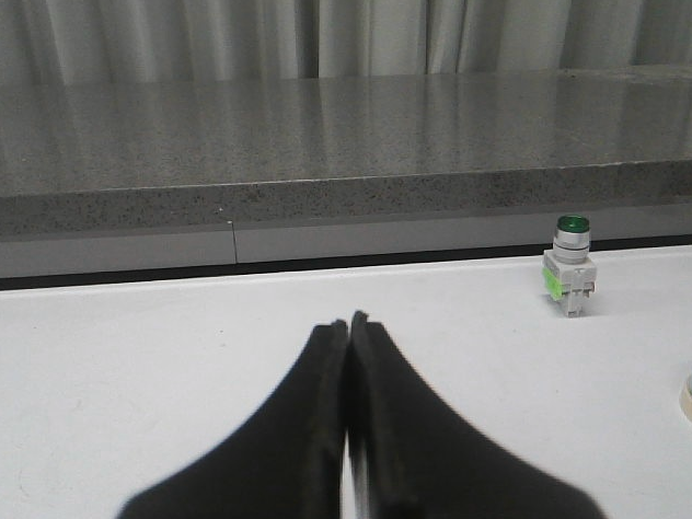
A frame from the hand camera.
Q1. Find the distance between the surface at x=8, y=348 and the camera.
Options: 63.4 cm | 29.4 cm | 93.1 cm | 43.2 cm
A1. 43.2 cm

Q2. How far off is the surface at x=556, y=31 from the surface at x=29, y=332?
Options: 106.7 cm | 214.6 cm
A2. 106.7 cm

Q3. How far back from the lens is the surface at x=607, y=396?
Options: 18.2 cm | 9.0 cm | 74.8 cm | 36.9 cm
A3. 36.9 cm

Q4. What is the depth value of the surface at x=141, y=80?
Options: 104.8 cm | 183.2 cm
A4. 104.8 cm

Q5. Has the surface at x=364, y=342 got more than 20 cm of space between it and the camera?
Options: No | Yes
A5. No

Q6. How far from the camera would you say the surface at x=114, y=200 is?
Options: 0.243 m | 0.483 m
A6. 0.483 m

